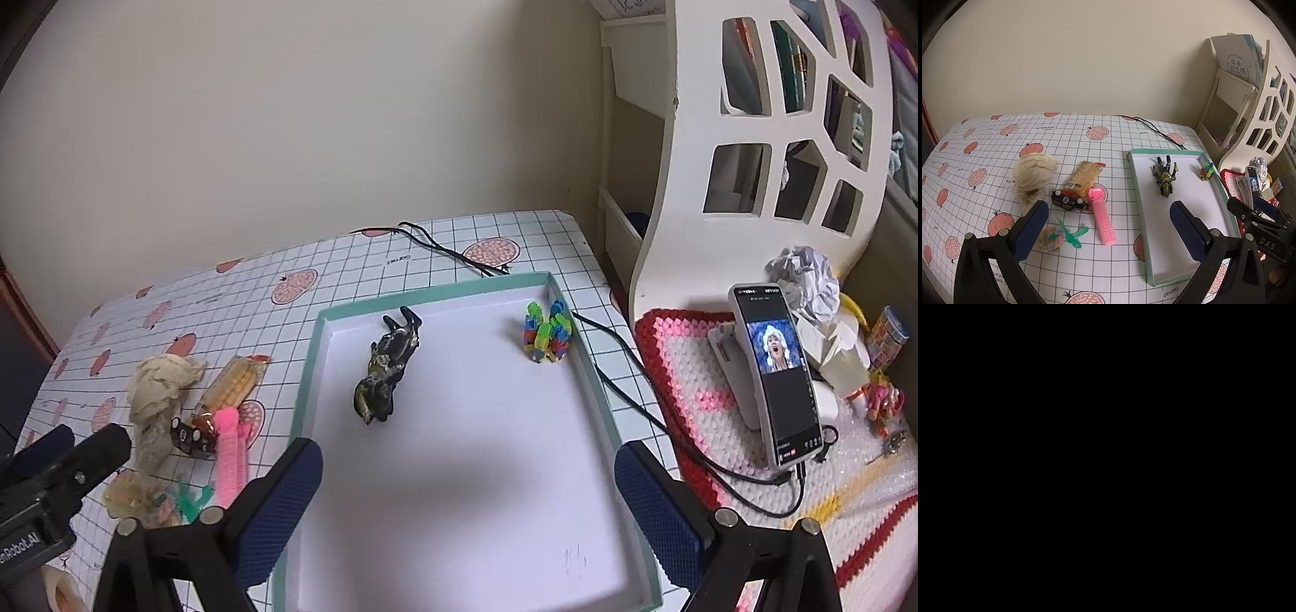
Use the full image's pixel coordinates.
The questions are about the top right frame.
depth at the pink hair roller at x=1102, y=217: 8.8 inches
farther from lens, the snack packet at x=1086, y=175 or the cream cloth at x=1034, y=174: The snack packet
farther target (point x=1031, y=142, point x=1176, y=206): Point x=1031, y=142
